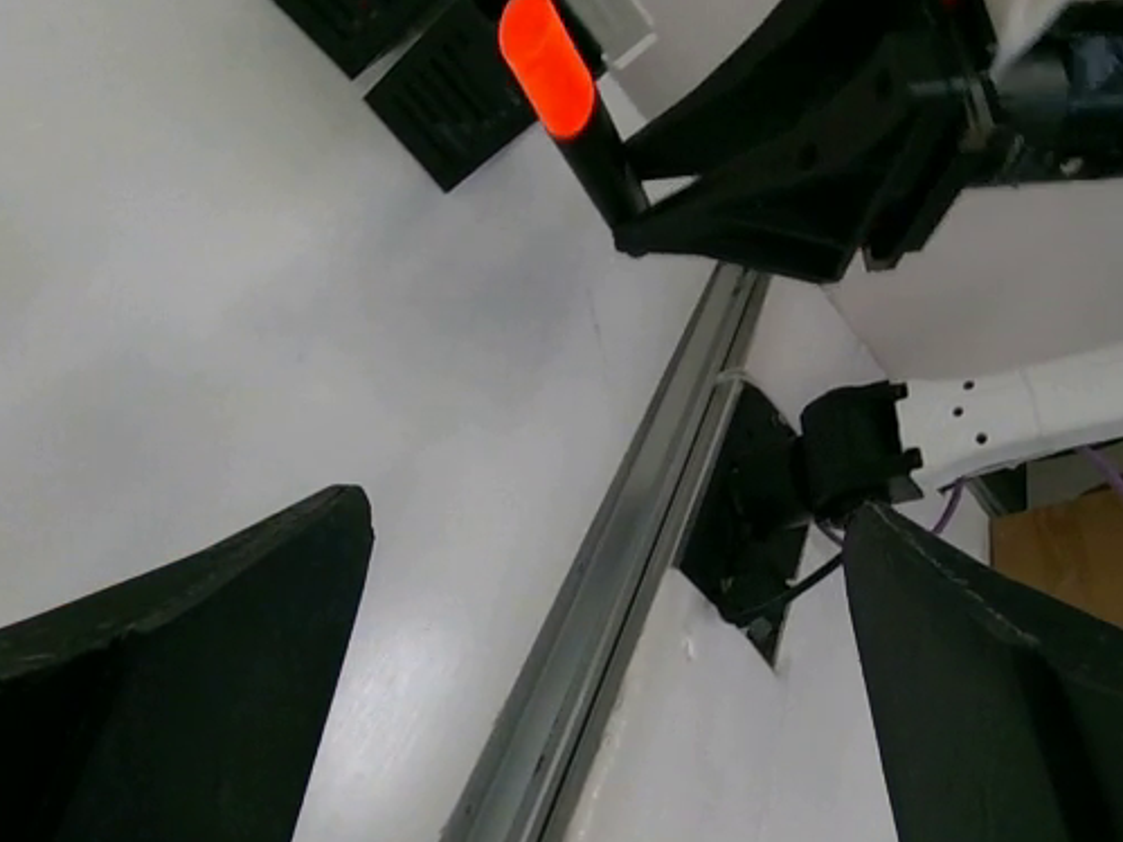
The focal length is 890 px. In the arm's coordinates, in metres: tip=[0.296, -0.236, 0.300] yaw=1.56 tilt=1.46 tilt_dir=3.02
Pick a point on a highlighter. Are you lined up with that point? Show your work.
Highlighter: pixel (550, 66)
Spot straight below the gripper: (84, 731)
Gap right in the picture ≈ 0.002 m
Gap up in the picture ≈ 0.142 m
Picture right, in the arm's axes = (cos(yaw), sin(yaw)) = (cos(1.56), sin(1.56)) = (0.011, 1.000)
Picture up, in the arm's axes = (-sin(yaw), cos(yaw)) = (-1.000, 0.011)
Move = gap right · picture right + gap up · picture up = 0.002 · (0.011, 1.000) + 0.142 · (-1.000, 0.011) = (-0.142, 0.004) m
New position = tip + move = (0.296, -0.236) + (-0.142, 0.004) = (0.154, -0.232) m
Length of the move = √((-0.142)² + 0.004²) = 0.142 m
Lined up (within 0.02 m)? 0.142 ≥ 0.02, so no
